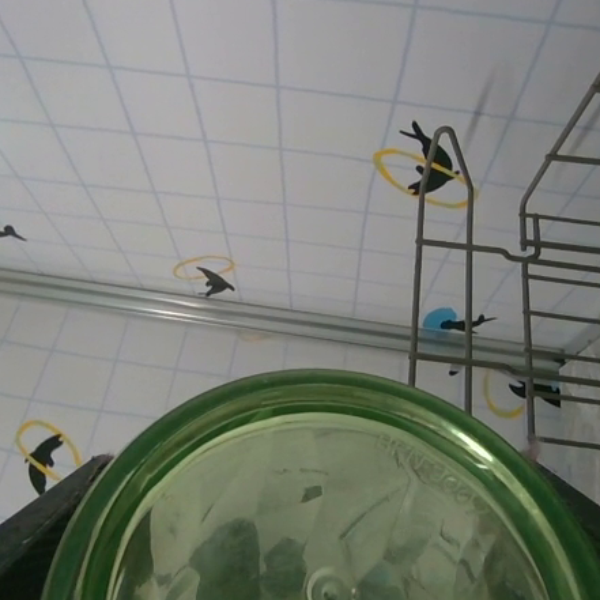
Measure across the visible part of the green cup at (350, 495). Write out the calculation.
Physical span ≈ 6.1 cm
Edges: (86, 495), (555, 495)
Span in the image = 555 - 86 = 469 px
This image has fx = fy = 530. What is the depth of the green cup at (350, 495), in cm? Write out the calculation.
Distance from the camera = focal length · physical span / span in the image = 530 · 6.1 / 469 = 6.9 cm
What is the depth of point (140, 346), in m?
0.784
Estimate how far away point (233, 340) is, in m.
0.788
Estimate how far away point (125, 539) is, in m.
0.064
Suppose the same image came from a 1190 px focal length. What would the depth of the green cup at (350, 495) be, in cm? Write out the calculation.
Distance from the camera = focal length · physical span / span in the image = 1190 · 6.1 / 469 = 15.5 cm
